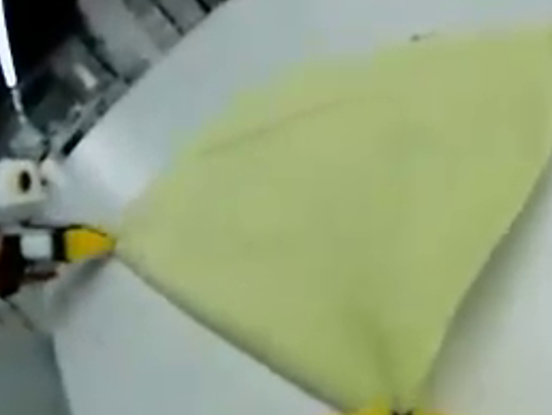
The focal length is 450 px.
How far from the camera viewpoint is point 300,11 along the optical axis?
648mm

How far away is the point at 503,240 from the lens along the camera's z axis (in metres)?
0.14

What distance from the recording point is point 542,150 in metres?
0.15

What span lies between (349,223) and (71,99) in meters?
6.06

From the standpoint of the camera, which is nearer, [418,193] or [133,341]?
[418,193]

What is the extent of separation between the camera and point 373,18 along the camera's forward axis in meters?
0.41

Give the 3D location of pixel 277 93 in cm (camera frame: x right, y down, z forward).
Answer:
(-0.1, -10.8, 42.1)

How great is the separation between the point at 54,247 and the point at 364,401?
373mm

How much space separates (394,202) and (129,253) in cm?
27.6

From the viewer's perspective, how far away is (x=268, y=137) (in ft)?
1.10

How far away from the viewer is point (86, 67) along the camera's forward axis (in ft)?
17.75

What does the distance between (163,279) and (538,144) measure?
24.4 cm

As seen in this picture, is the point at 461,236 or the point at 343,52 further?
the point at 343,52

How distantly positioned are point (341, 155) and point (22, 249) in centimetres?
35.1

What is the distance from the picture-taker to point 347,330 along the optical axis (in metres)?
0.16

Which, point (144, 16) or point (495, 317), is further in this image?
point (144, 16)

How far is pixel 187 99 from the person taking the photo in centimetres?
70.6

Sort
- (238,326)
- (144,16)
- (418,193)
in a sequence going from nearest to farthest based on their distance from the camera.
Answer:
1. (418,193)
2. (238,326)
3. (144,16)

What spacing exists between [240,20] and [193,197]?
763 mm

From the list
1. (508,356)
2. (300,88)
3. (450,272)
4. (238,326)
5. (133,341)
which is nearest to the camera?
(508,356)

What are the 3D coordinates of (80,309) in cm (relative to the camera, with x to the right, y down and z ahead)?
(-19.5, 9.6, 40.3)

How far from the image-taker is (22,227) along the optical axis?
1.412 ft

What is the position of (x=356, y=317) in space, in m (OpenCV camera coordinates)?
(0.028, 0.040, 0.158)
